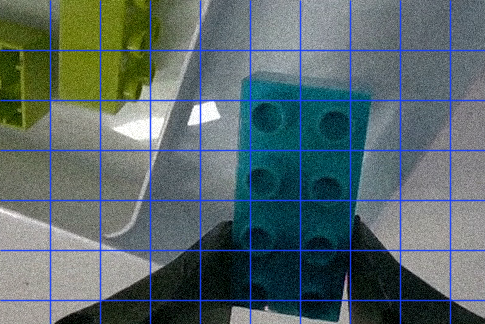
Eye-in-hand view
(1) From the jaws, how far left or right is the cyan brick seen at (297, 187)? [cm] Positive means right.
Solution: 0.3
